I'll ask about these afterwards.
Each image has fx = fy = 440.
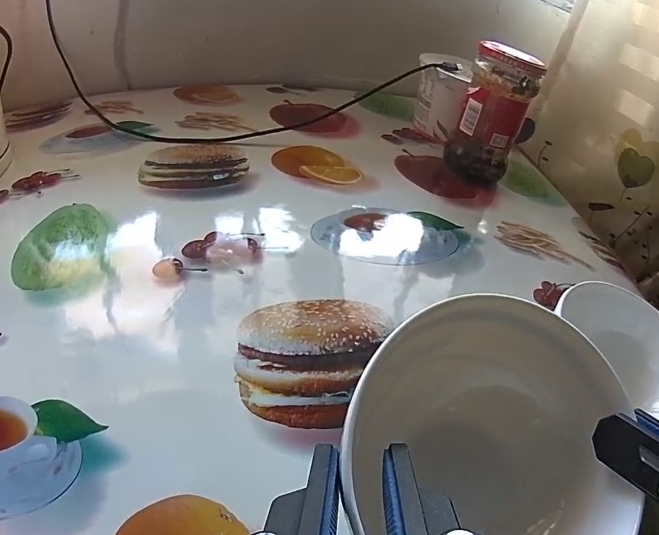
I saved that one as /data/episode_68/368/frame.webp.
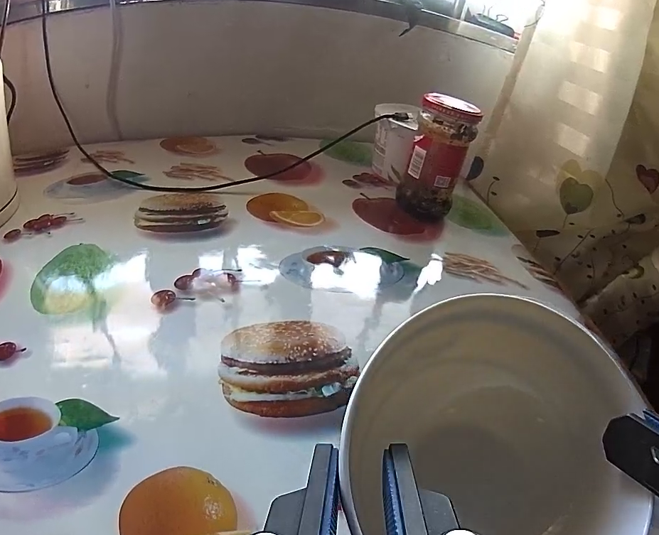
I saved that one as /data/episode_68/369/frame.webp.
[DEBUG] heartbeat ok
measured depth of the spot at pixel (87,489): 19.0 centimeters
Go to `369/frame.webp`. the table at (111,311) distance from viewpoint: 29.9 centimeters
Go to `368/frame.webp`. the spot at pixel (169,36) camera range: 46.0 centimeters
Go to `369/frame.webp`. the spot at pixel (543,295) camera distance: 40.7 centimeters
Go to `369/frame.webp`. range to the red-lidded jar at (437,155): 44.2 centimeters
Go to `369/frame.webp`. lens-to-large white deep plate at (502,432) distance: 14.7 centimeters
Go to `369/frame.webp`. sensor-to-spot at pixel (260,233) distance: 40.6 centimeters
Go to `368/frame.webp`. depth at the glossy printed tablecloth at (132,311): 23.1 centimeters
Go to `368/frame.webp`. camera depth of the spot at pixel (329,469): 10.1 centimeters
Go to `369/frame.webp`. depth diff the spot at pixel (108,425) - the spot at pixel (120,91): -29.6 centimeters
